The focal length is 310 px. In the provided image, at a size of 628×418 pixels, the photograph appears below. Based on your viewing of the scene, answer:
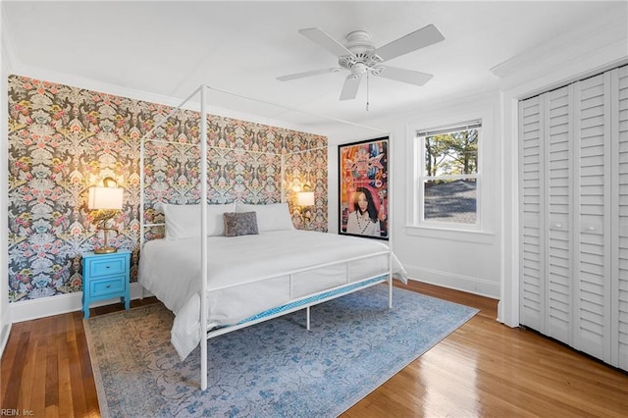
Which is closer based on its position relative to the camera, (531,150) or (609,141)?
(609,141)

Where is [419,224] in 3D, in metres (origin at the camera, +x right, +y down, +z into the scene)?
(1.49, 0.22, 4.45)

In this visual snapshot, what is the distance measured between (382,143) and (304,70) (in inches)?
85.2

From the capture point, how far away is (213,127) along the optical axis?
4223mm

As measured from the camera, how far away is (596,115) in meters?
2.23

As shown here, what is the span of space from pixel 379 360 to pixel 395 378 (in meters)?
0.22

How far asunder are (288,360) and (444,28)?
8.63 feet

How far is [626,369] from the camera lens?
206cm

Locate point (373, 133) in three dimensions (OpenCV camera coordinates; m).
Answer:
(0.93, -1.18, 4.93)

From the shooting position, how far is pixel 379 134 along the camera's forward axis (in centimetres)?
486

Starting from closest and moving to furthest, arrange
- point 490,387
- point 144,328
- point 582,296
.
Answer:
point 490,387 < point 582,296 < point 144,328

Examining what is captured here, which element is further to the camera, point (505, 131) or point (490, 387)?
point (505, 131)

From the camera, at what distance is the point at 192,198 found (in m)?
4.02

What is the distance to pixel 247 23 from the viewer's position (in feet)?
7.16

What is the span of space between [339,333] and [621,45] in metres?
2.85

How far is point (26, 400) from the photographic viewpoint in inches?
70.7

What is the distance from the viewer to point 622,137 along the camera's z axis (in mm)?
2086

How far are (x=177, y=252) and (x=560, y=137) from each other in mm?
3262

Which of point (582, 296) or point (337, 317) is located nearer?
point (582, 296)

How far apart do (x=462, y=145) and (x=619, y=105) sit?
6.32 feet

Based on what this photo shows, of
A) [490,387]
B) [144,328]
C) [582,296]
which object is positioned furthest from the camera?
[144,328]

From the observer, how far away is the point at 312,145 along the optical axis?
5.48 metres

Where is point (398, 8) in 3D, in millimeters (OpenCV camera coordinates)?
(540, -1277, 2002)
